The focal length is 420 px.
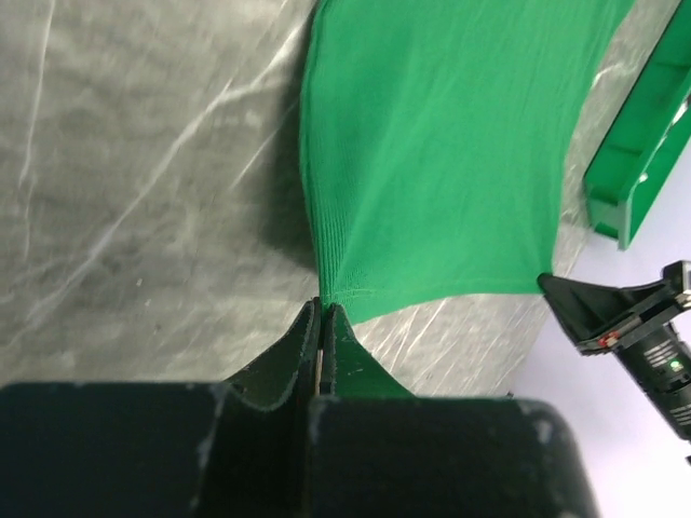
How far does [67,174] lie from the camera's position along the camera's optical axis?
135 mm

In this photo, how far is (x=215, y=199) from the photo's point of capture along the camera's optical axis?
0.18 metres

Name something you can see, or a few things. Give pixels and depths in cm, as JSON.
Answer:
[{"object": "cloth", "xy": [432, 151], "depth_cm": 26.8}]

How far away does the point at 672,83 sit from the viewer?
0.53 m

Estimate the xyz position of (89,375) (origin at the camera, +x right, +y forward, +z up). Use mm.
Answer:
(-103, 169, -46)

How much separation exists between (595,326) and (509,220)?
0.16 m

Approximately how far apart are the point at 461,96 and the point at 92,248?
22.8 cm

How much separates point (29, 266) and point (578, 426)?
85.2cm

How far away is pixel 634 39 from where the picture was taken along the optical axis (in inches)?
18.89

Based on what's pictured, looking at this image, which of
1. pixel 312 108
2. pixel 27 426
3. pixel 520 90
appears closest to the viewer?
pixel 27 426

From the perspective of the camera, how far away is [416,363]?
406mm

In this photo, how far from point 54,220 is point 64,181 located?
0.044ft

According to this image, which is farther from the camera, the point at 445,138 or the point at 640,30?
the point at 640,30

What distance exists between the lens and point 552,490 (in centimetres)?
2.9

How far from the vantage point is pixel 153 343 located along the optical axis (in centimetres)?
18.5

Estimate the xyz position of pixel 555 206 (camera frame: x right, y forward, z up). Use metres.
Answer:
(0.223, 0.443, 0.058)

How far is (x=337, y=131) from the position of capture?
0.20 m
